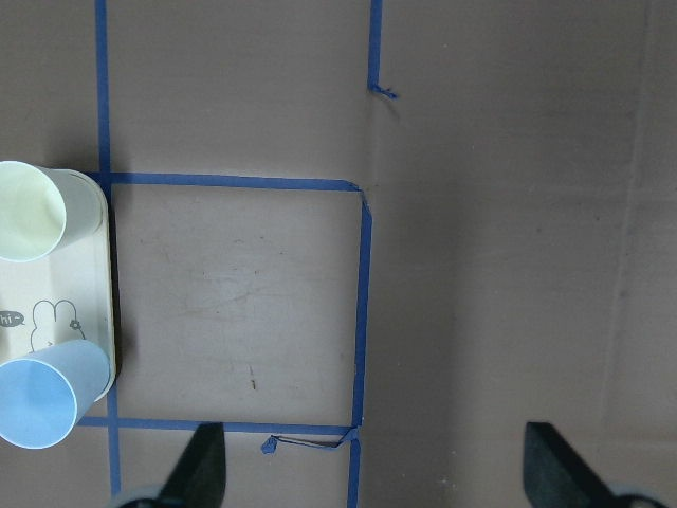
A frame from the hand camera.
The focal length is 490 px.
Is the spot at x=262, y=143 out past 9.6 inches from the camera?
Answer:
yep
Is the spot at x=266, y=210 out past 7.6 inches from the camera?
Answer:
yep
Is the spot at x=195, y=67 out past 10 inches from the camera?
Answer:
yep
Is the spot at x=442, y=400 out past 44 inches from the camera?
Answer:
nope
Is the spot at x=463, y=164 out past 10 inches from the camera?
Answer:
yep
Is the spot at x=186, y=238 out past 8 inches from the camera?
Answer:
yep
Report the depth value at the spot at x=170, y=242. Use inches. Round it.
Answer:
From where the picture was taken, the spot at x=170, y=242 is about 18 inches away.
